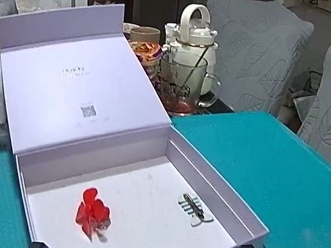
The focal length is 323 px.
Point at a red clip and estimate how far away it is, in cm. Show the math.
Pixel: (92, 213)
Edge pixels: (81, 199), (101, 230)
Apparent size = √((101 - 81)² + (230 - 199)²) = 37 px
Real size ≈ 4.4 cm
Distance from the camera = focal length · real size / apparent size = 323 · 4.4 / 37 = 38.4 cm
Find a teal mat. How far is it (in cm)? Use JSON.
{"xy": [324, 207], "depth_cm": 40.5}
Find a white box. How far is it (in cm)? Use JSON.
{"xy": [246, 212], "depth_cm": 33.2}
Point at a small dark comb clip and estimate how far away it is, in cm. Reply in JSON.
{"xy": [196, 209], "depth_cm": 39.1}
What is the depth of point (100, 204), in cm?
35.1
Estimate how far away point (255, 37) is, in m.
0.848
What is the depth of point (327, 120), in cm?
58.3
